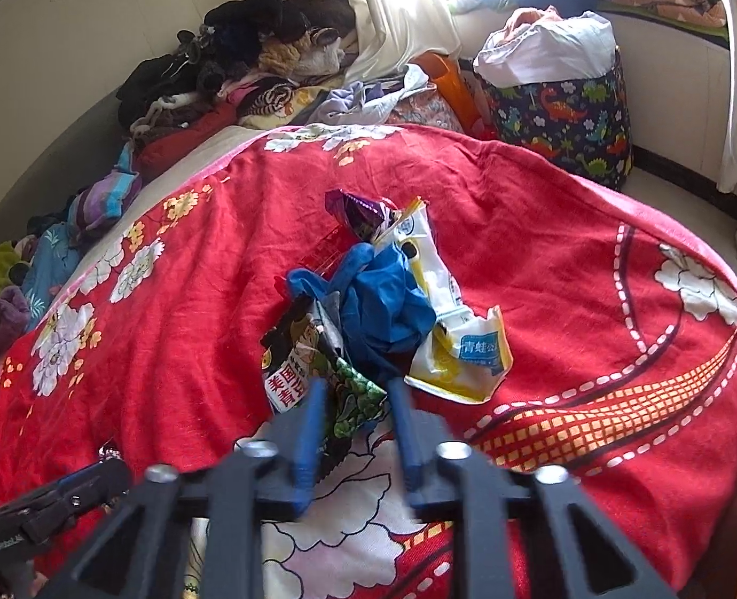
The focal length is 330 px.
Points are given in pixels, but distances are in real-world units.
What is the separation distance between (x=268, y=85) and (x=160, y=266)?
136.7cm

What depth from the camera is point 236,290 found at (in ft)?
0.779

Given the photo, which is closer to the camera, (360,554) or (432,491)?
(432,491)

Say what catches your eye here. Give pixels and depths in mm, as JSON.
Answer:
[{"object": "crumpled blue glove", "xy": [381, 302], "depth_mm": 128}, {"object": "green snack bag", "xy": [316, 367], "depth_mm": 132}, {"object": "dinosaur-print basket", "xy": [567, 110], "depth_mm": 694}, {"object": "purple wrapper", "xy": [359, 212], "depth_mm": 176}]

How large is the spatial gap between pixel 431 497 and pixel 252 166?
0.507 meters

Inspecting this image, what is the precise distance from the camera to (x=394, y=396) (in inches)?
4.08

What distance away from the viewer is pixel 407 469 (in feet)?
0.228

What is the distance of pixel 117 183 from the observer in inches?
35.13

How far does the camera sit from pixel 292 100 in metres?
1.303

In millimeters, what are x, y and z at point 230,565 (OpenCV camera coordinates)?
(-23, 46, 39)

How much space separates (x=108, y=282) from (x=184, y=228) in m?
0.155

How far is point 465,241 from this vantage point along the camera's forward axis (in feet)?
0.666

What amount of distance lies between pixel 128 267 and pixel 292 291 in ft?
1.233

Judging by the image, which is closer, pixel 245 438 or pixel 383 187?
pixel 245 438

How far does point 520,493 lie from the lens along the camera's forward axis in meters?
0.063

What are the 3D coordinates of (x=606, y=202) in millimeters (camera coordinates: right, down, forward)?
(157, -65, 166)

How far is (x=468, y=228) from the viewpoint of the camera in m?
0.206

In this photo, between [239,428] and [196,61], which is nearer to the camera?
[239,428]
